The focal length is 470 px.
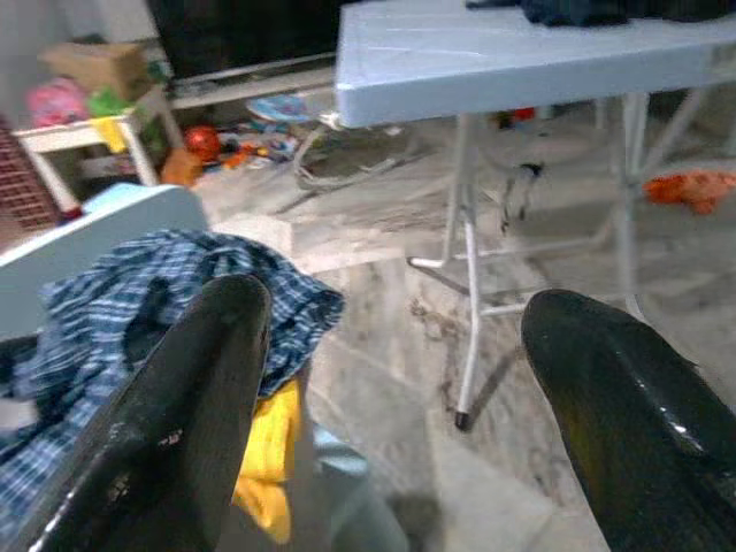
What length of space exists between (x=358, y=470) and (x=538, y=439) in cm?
44.2

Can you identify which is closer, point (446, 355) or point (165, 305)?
point (165, 305)

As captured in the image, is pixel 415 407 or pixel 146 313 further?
pixel 415 407

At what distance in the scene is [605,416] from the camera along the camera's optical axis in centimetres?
7.1

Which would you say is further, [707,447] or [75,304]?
[75,304]

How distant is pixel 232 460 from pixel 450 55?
51.2 centimetres

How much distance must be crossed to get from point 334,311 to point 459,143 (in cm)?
50.2

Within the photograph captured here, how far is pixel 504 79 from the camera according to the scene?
0.452 meters

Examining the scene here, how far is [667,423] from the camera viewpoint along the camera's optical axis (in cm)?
6.0

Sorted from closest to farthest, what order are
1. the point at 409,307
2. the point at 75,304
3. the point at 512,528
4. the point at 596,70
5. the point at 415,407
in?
the point at 75,304 < the point at 596,70 < the point at 512,528 < the point at 415,407 < the point at 409,307

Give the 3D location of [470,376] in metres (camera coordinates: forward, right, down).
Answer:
(0.952, 0.200, 0.204)

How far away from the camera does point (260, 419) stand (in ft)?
1.058

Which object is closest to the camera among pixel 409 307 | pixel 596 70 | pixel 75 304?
pixel 75 304

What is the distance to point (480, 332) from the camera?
3.247 feet

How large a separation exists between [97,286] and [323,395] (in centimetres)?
71.5

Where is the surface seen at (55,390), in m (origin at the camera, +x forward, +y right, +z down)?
(0.326, -0.220, 0.080)

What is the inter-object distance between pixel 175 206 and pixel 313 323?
0.333 metres

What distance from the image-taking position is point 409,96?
456mm

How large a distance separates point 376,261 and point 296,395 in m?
1.054

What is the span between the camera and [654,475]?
62 mm

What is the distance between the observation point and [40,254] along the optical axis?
0.522 meters

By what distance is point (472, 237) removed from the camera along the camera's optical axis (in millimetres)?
956

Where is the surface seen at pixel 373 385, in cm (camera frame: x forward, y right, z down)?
(102.9, 0.2, 24.0)
